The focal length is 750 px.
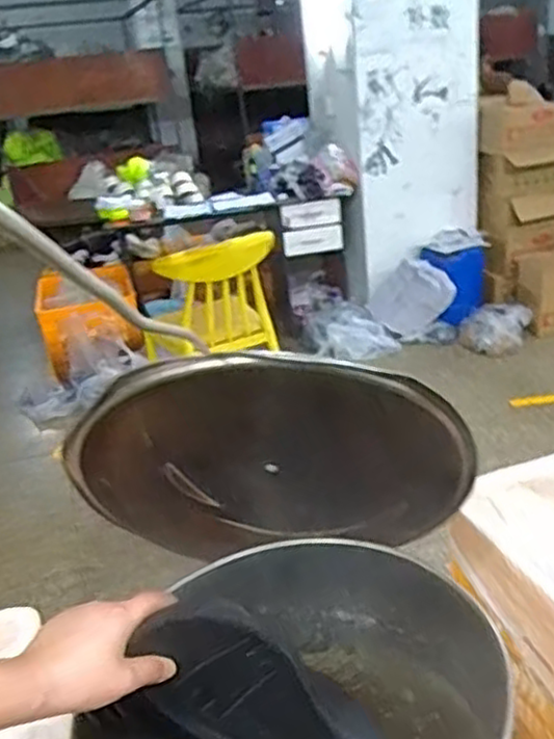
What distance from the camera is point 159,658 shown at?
0.545 meters

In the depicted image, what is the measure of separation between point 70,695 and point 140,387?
231mm

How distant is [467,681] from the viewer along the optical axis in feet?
2.531

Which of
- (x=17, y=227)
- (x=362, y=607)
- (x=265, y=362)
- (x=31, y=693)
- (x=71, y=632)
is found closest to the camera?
(x=17, y=227)

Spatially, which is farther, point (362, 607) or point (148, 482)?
point (362, 607)

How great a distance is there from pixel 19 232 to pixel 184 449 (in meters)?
0.479

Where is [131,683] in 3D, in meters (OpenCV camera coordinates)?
(-0.103, 0.222, 0.516)

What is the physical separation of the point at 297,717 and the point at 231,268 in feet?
7.765

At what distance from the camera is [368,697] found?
29.12 inches

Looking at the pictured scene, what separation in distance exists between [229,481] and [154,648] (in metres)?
0.224

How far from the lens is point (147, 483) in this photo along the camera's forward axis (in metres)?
0.735

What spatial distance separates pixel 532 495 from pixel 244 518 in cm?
50.3

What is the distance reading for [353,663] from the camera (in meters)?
0.779

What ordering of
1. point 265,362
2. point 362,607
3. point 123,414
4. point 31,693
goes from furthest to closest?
point 362,607, point 123,414, point 265,362, point 31,693

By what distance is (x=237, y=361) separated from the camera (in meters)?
0.563

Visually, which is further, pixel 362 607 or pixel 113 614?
pixel 362 607

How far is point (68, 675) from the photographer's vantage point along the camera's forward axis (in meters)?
0.479

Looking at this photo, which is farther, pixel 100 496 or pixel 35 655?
pixel 100 496

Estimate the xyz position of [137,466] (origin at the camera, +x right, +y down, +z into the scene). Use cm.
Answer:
(-13.2, 9.3, 70.9)

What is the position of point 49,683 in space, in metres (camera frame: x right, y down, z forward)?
(-0.146, 0.201, 0.469)

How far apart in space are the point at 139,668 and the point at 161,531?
28.8 cm

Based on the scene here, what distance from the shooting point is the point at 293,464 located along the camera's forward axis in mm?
699

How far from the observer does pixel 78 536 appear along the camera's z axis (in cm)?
258.9
